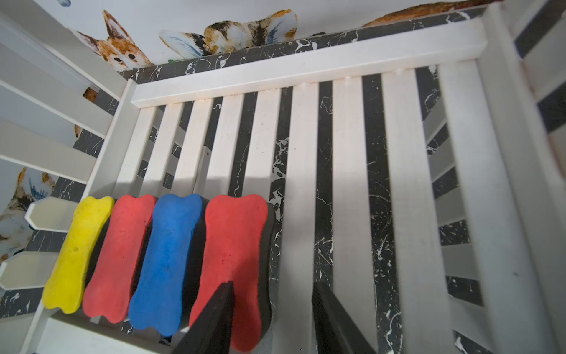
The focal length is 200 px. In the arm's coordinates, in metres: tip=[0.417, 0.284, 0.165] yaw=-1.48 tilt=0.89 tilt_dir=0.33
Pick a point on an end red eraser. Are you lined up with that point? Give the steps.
End red eraser: at (236, 245)
Spot straight below the gripper: (284, 289)
Gap right in the picture ≈ -0.018 m
Gap up in the picture ≈ 0.020 m
Picture right, in the arm's axes = (cos(yaw), sin(yaw)) = (cos(-1.48), sin(-1.48)) = (0.091, -0.996)
Picture up, in the arm's axes = (-sin(yaw), cos(yaw)) = (0.996, 0.091)
Move = gap right × picture right + gap up × picture up = -0.018 × (0.091, -0.996) + 0.020 × (0.996, 0.091) = (0.018, 0.020) m
New position = tip + move = (0.417, 0.284) + (0.018, 0.020) = (0.435, 0.304) m
Length of the move = √(0.018² + 0.020²) = 0.027 m
Lined up (within 0.02 m)? 0.027 ≥ 0.02, so no
